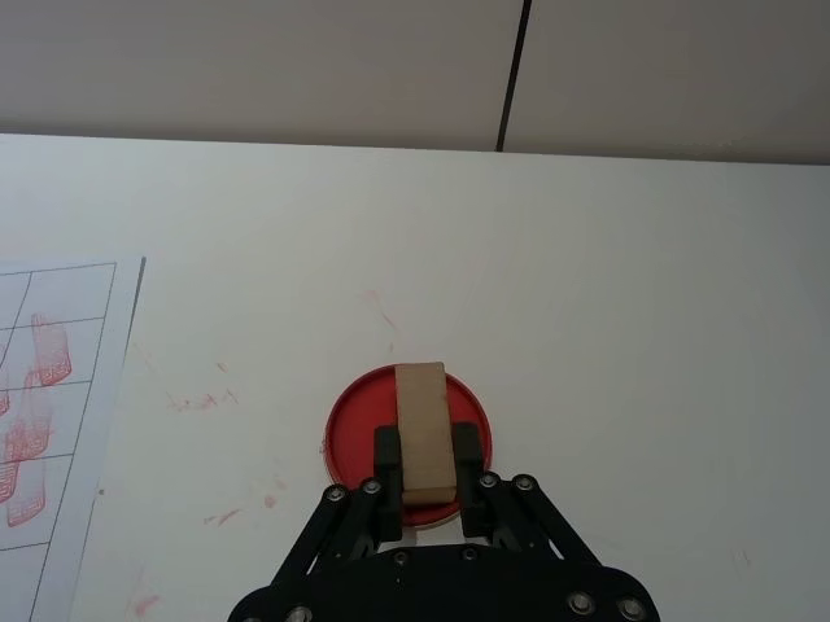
Query: How wide is the stamp located at (427,447), for grasping purposes?
Result: 17 mm.
Query: Measure the stamp located at (427,447) for me, longest side.
a. 26 mm
b. 49 mm
Result: b
Query: In this image, which is closer: the stamp located at (427,447) or the paper located at (68,402)?
a. the stamp
b. the paper
Result: a
Query: Tell me how far it is between the paper located at (68,402) and the stamp located at (427,447).
a. 469 mm
b. 272 mm
c. 158 mm
Result: c
